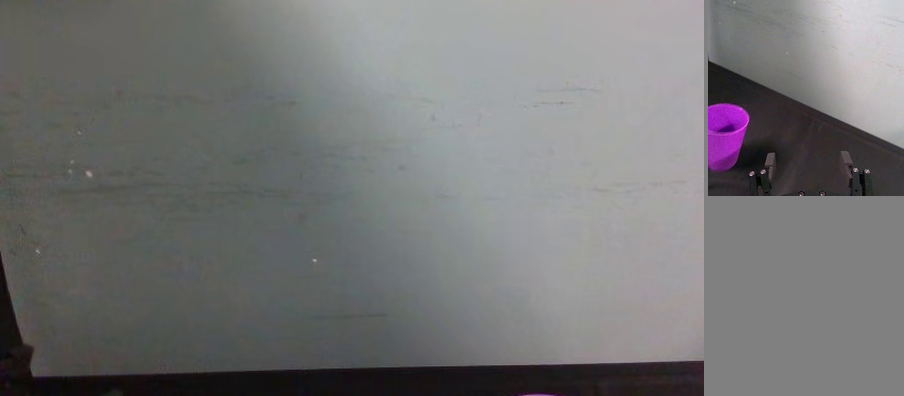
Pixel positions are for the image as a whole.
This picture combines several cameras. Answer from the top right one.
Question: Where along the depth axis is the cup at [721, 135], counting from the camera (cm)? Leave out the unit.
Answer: 17.9

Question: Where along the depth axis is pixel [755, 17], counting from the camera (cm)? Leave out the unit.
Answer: 72.3

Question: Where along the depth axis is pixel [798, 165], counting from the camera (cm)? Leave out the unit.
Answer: 27.8

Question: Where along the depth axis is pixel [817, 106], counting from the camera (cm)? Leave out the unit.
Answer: 78.5

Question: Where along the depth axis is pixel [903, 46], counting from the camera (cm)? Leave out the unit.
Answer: 57.8

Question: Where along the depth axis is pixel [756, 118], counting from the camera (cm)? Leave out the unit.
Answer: 35.2

